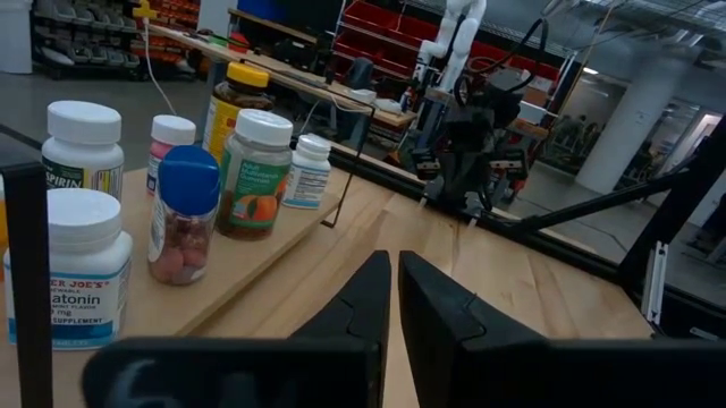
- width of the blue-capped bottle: 1.7 inches
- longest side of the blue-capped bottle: 4.0 inches
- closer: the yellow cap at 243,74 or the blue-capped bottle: the blue-capped bottle
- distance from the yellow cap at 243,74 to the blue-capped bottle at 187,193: 9.0 inches
